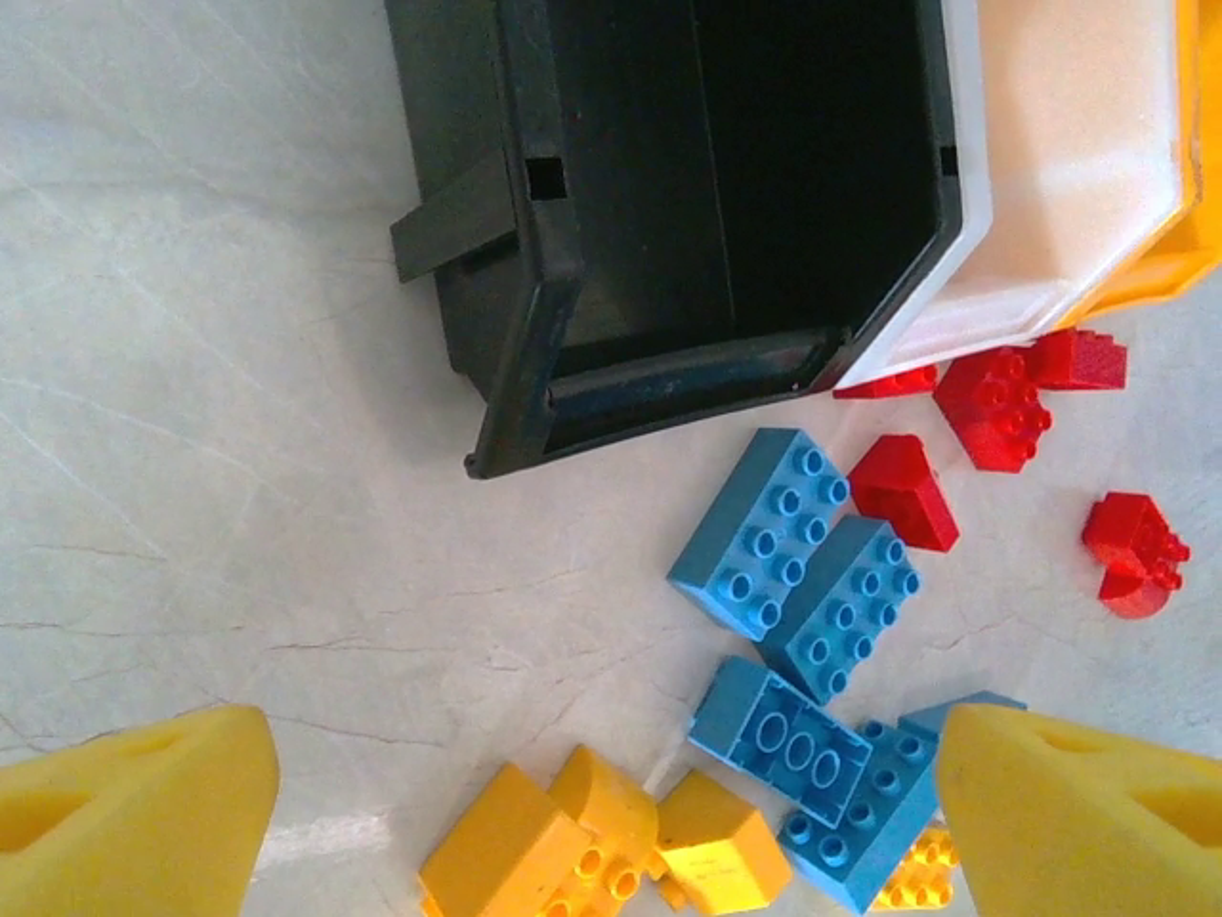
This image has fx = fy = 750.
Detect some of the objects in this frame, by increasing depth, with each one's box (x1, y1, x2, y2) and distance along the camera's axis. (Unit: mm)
1. yellow toy brick: [420, 764, 592, 917], 190 mm
2. yellow toy brick: [542, 747, 659, 917], 217 mm
3. yellow toy brick: [651, 772, 792, 915], 225 mm
4. black plastic bin: [388, 0, 962, 478], 226 mm
5. blue toy brick: [668, 428, 850, 640], 230 mm
6. blue toy brick: [689, 657, 871, 827], 239 mm
7. white plastic bin: [852, 0, 1184, 382], 257 mm
8. blue toy brick: [756, 516, 920, 705], 260 mm
9. blue toy brick: [779, 722, 938, 915], 265 mm
10. red toy brick: [848, 436, 960, 552], 267 mm
11. red toy brick: [832, 367, 938, 399], 268 mm
12. yellow toy brick: [873, 825, 959, 911], 293 mm
13. red toy brick: [934, 348, 1052, 474], 296 mm
14. red toy brick: [1025, 329, 1128, 390], 306 mm
15. red toy brick: [1083, 491, 1191, 619], 362 mm

